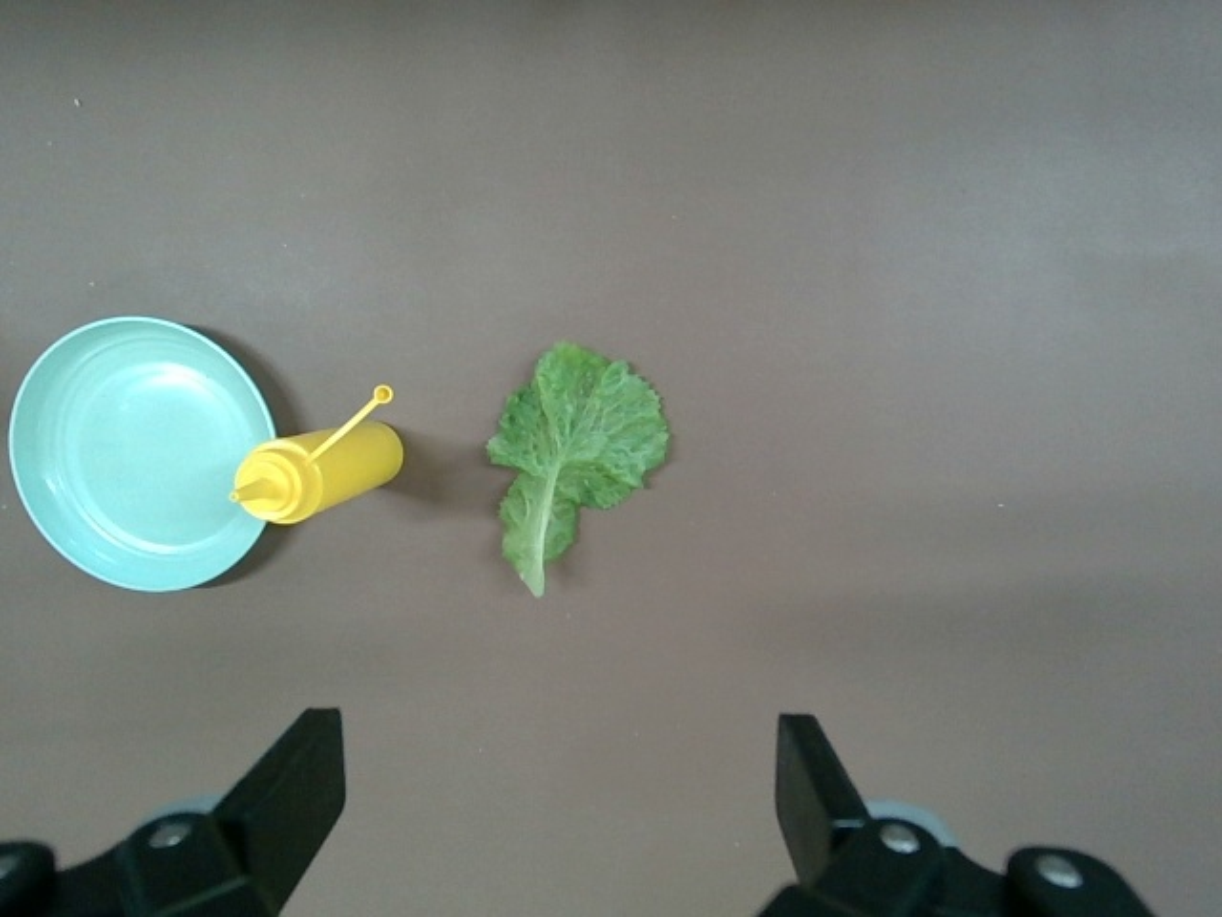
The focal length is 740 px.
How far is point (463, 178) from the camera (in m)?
0.515
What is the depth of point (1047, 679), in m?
0.543
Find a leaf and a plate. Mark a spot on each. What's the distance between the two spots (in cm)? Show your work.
Leaf: pixel (583, 434), depth ≈ 51.7 cm
Plate: pixel (138, 419), depth ≈ 54.0 cm
Difference across the image ≈ 33.0 cm
Depth difference = 54.0 - 51.7 = 2.3 cm
Distance = sqrt(difference across the image^2 + depth difference^2) = sqrt(33.0^2 + 2.3^2) = 33.1 cm
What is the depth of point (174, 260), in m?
0.532
